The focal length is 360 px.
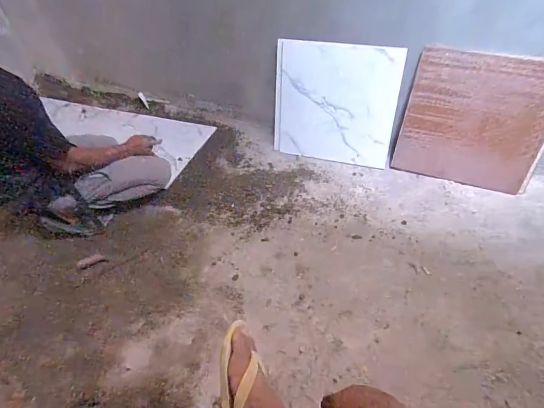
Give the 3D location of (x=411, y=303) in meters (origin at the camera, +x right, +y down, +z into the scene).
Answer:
(0.414, 0.296, 1.058)

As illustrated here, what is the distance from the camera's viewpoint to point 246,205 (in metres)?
1.396

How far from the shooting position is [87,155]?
1169 mm

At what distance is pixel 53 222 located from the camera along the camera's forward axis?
1219 mm

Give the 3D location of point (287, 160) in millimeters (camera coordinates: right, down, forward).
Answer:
(67, -189, 1558)

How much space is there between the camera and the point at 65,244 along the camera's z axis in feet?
4.092

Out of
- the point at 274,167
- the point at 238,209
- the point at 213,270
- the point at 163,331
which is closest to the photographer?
the point at 163,331

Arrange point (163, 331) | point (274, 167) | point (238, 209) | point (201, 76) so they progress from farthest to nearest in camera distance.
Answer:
point (201, 76) → point (274, 167) → point (238, 209) → point (163, 331)

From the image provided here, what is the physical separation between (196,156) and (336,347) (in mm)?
997

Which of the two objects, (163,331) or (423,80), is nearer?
(163,331)

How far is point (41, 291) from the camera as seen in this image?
1181 mm

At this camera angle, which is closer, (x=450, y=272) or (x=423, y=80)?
(x=450, y=272)

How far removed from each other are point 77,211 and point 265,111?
0.914 metres

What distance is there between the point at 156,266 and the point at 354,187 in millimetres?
796

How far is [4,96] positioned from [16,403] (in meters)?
0.836

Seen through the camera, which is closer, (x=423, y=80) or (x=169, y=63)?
(x=423, y=80)

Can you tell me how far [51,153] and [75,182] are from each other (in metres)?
0.115

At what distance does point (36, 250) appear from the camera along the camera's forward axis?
1.226 m

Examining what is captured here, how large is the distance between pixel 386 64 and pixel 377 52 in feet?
0.181

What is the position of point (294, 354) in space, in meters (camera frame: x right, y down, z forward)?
(0.063, 0.425, 1.003)

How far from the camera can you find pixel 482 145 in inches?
48.80

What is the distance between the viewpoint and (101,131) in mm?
1722

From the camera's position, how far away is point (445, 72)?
1.189m
